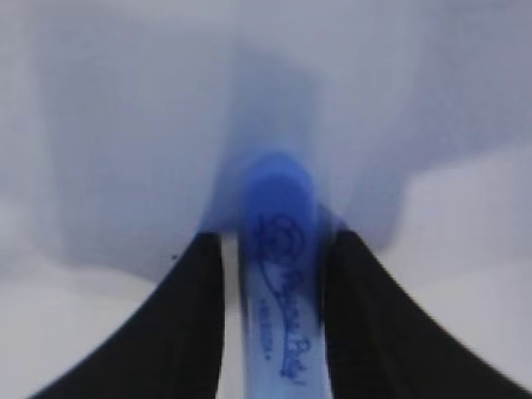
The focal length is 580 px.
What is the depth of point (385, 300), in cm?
8.9
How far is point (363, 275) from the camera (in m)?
0.10
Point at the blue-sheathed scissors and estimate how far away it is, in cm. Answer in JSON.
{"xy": [277, 268], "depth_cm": 11.0}
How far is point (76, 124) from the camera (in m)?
0.10
